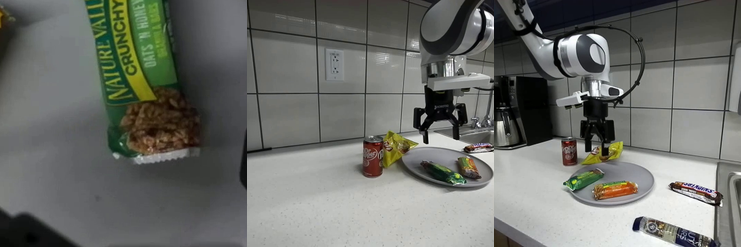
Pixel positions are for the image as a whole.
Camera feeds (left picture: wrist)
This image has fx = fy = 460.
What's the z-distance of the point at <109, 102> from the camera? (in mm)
231 millimetres

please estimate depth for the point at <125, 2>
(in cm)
20.8 centimetres

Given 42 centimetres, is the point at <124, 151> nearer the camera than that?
Yes

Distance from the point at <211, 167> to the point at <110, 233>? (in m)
0.068 metres

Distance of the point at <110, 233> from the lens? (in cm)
27.4 centimetres

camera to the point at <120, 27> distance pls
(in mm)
212 millimetres

